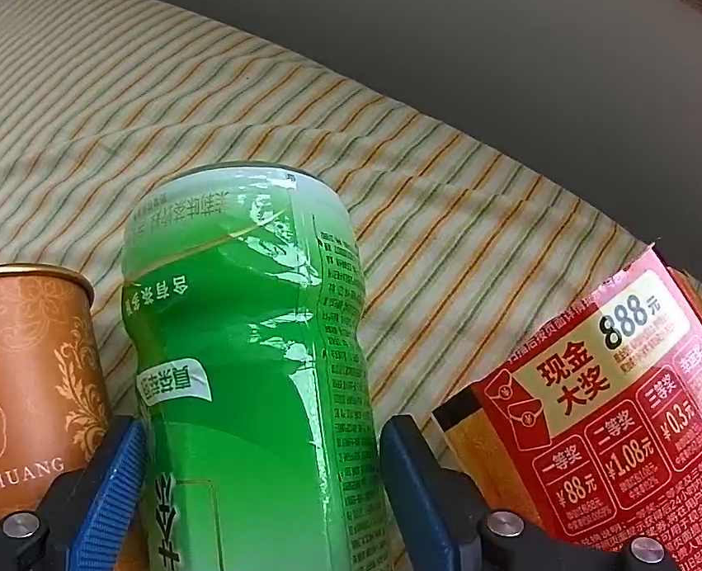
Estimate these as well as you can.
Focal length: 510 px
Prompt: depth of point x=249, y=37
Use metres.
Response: 0.217 metres.

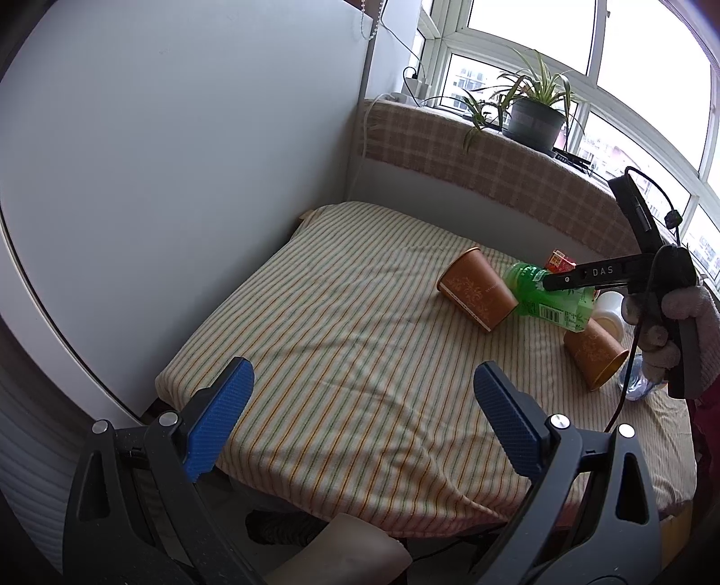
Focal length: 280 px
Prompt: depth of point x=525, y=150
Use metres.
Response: 0.421 metres.

